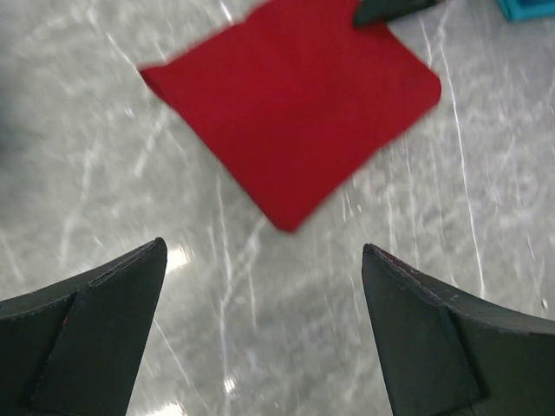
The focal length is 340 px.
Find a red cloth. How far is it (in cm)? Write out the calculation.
Pixel: (293, 94)
Edge pixels: (241, 24), (364, 161)
Size in pixels = sqrt((364 - 241)**2 + (161 - 24)**2) = 184 px
Real size ~ 20.8 cm
Distance from the camera = focal length * real size / size in pixels = 340 * 20.8 / 184 = 38.4 cm
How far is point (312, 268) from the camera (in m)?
0.34
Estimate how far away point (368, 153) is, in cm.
37.8
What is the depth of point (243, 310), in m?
0.32
